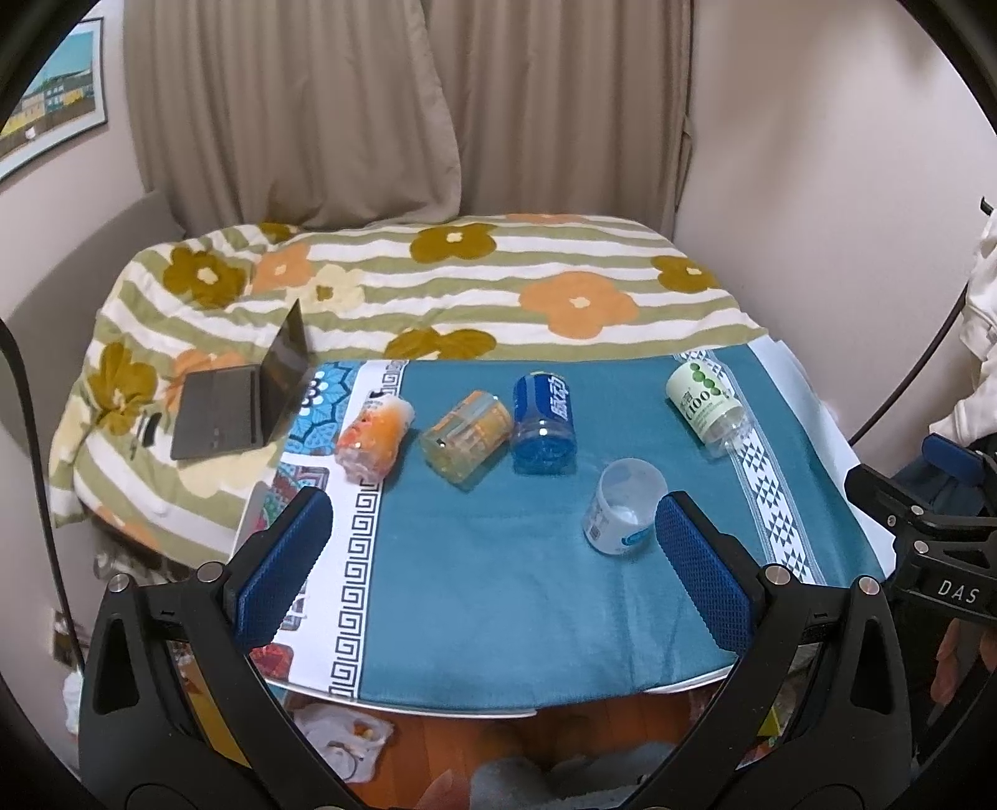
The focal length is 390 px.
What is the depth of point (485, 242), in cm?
111.4
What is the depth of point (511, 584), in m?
0.303
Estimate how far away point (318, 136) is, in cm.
106.8
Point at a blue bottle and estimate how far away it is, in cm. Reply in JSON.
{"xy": [544, 415], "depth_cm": 36.0}
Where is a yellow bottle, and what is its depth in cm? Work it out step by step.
Position in the image: (468, 437)
Endpoints: (433, 468), (504, 404)
Span in pixels = √((504 - 433)² + (468 - 404)²) = 96 px
Real span ≈ 9.5 cm
Distance from the camera = focal length × real span / span in pixels = 390 × 9.5 / 96 = 38.6 cm
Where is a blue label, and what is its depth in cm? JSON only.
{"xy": [635, 538], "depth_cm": 28.6}
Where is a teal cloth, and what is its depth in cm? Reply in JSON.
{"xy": [499, 592], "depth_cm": 29.7}
